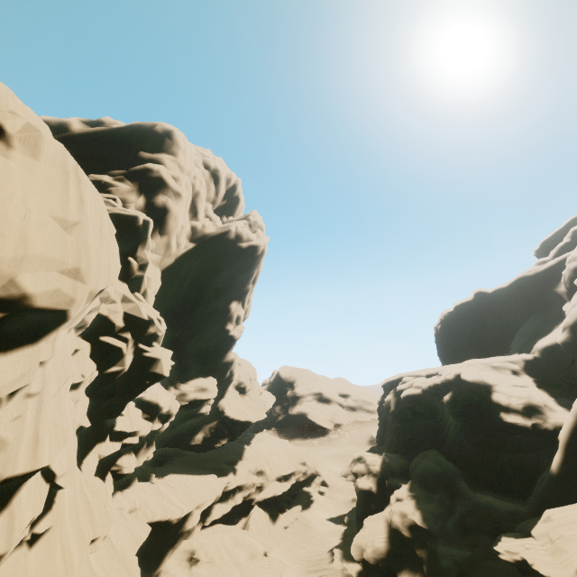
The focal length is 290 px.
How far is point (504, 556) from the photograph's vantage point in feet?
57.7

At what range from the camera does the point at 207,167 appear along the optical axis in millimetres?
33500

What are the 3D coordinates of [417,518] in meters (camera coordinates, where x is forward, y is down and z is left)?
(24.72, 19.74, -11.08)

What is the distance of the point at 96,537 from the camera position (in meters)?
11.8

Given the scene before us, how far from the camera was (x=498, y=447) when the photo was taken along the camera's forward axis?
86.9 feet

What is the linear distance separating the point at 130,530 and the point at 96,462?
5420 mm

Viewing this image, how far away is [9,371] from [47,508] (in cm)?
646

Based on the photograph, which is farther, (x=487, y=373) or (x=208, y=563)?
(x=487, y=373)

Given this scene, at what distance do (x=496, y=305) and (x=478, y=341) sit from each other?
6.71 meters

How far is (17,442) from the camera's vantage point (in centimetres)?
632

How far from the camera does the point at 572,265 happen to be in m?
35.8

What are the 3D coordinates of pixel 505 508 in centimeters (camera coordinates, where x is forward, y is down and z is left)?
(2334, 1776, -1754)

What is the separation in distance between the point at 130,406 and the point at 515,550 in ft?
87.8

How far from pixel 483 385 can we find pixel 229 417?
3065 cm

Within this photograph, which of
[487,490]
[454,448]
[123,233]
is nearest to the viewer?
[123,233]

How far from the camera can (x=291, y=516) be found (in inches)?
1538

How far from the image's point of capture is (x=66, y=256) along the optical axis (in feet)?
23.6

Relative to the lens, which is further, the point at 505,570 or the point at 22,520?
the point at 505,570

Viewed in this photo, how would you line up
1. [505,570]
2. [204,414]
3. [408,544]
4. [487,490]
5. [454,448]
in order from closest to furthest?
1. [505,570]
2. [408,544]
3. [487,490]
4. [454,448]
5. [204,414]

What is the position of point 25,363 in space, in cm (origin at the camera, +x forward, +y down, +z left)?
(657, 171, 598)

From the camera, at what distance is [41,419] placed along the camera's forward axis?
731 cm

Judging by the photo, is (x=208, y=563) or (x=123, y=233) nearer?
(x=123, y=233)

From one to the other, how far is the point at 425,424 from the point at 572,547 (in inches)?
817
